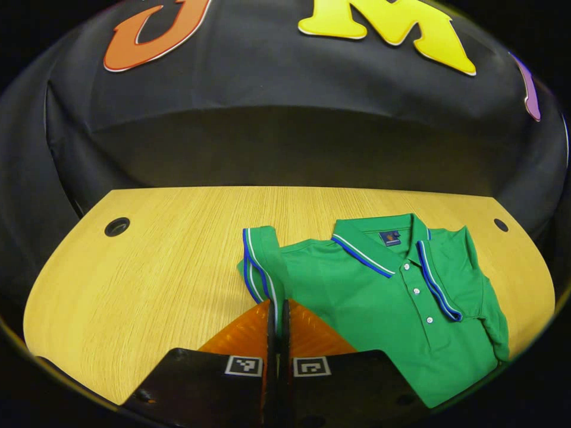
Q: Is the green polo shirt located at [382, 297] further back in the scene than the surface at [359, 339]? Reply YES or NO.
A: YES
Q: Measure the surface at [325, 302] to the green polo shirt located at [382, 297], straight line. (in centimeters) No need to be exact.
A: Looks like 7 cm.
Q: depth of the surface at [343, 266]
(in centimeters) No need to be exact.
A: 23 cm from the camera.
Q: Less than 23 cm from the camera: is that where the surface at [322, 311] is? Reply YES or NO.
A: YES
